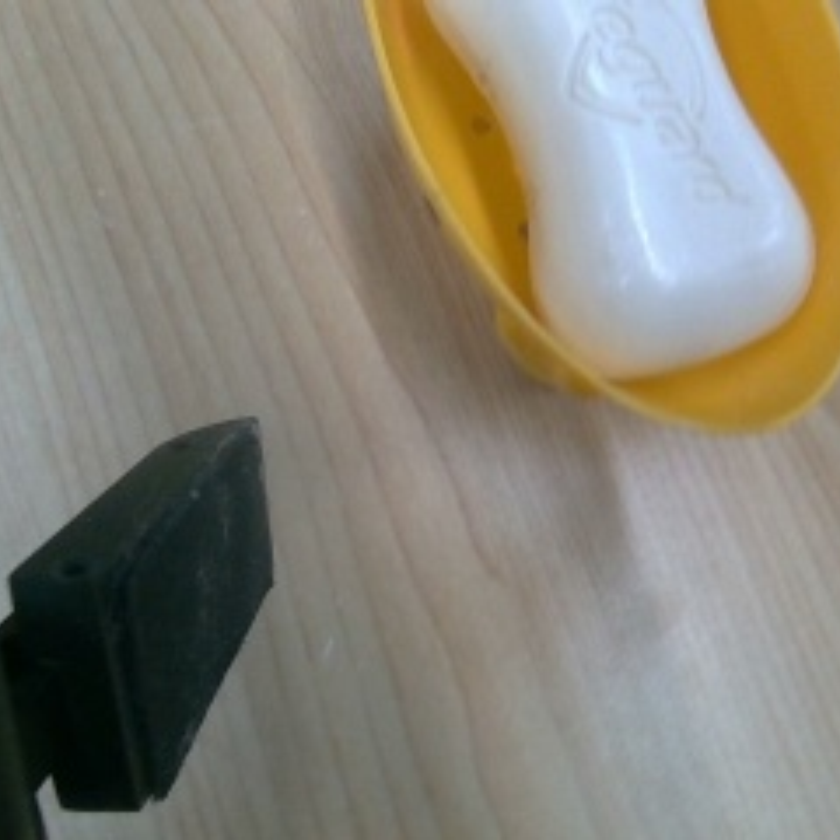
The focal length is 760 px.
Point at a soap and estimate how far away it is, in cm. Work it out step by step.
Pixel: (666, 225)
Edge pixels: (526, 195), (746, 115)
Span in the image = √((746 − 526)² + (195 − 115)²) = 234 px
Real span ≈ 3.8 cm
Depth = focal length × real span ÷ span in the image = 760 × 3.8 ÷ 234 = 12.3 cm
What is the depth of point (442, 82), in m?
0.134
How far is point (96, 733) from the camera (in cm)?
6.6
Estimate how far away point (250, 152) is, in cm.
17.2
